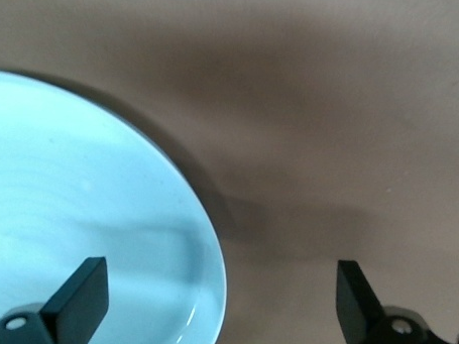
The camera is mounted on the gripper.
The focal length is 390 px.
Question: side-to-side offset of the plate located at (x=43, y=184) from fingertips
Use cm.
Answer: Left by 7.9 cm.

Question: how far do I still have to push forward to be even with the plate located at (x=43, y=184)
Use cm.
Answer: 0.9 cm.

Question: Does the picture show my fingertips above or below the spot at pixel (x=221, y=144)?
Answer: Below.

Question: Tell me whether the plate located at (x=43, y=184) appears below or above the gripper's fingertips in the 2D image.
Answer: Above.

